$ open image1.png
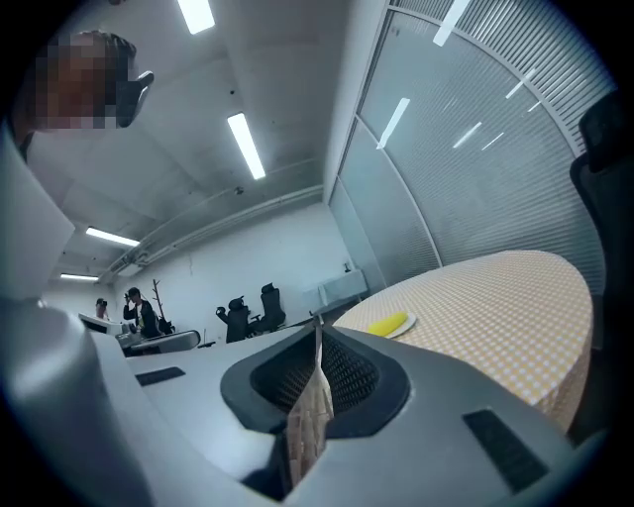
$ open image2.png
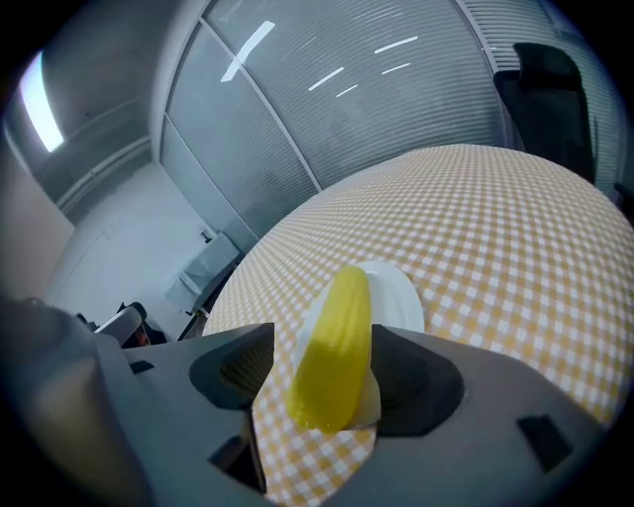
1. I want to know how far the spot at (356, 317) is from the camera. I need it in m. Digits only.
0.12
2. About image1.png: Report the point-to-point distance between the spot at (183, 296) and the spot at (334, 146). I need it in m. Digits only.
4.64
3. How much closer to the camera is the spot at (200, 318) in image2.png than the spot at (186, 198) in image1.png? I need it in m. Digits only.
0.80
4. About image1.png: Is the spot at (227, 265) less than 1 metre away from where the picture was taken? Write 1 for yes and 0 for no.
0
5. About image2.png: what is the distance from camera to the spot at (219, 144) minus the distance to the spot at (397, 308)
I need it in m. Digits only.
0.81
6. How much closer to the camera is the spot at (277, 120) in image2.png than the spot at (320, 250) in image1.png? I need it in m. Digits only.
2.63
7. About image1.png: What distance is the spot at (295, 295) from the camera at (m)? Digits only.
3.13
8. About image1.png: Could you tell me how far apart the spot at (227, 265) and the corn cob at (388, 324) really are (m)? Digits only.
3.61
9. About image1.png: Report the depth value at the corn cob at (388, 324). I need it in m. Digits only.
0.44
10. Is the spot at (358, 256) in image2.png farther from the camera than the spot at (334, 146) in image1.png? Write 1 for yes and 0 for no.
0
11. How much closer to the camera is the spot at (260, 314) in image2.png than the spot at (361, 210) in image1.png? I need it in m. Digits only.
1.79
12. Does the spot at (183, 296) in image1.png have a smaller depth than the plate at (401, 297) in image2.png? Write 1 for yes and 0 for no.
0
